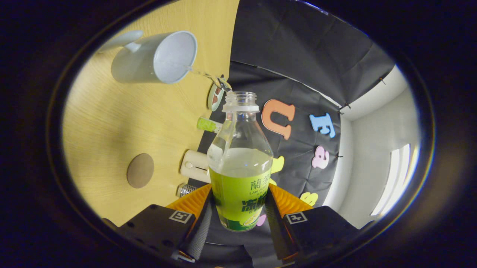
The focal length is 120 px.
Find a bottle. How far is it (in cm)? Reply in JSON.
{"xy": [240, 163], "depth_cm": 9.2}
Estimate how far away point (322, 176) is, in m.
0.85
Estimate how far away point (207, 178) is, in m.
0.63
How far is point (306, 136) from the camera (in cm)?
87.9
